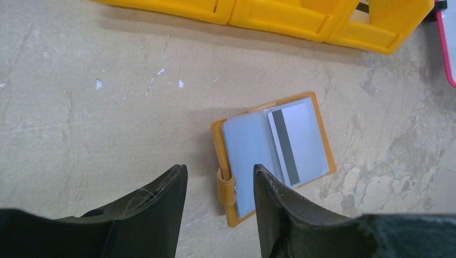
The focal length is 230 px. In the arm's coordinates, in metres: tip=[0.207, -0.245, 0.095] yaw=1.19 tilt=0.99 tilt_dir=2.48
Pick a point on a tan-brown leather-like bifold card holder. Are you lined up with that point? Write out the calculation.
Tan-brown leather-like bifold card holder: pixel (225, 179)
Where the gripper would land if lowered vertically: (188, 165)
Gap right in the picture ≈ 0.026 m
Gap up in the picture ≈ -0.012 m
Picture right, in the arm's axes = (cos(yaw), sin(yaw)) = (cos(1.19), sin(1.19)) = (0.372, 0.928)
Picture up, in the arm's axes = (-sin(yaw), cos(yaw)) = (-0.928, 0.372)
Move = gap right · picture right + gap up · picture up = 0.026 · (0.372, 0.928) + (-0.012) · (-0.928, 0.372) = (0.021, 0.020) m
New position = tip + move = (0.207, -0.245) + (0.021, 0.020) = (0.228, -0.225) m
Length of the move = √(0.021² + 0.020²) = 0.029 m
Lined up (within 0.02 m)? 0.029 ≥ 0.02, so no
